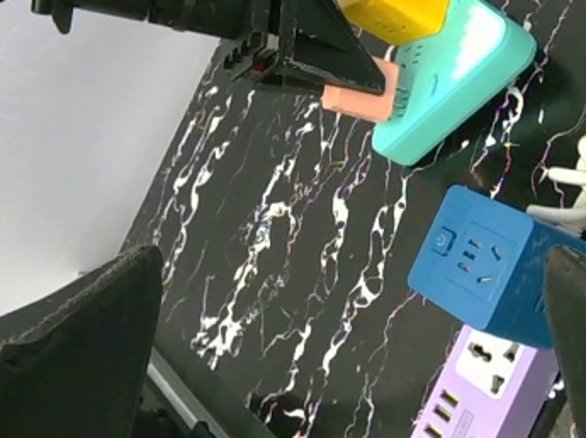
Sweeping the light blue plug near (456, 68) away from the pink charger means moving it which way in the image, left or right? right
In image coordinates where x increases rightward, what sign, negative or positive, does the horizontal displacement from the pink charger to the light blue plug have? positive
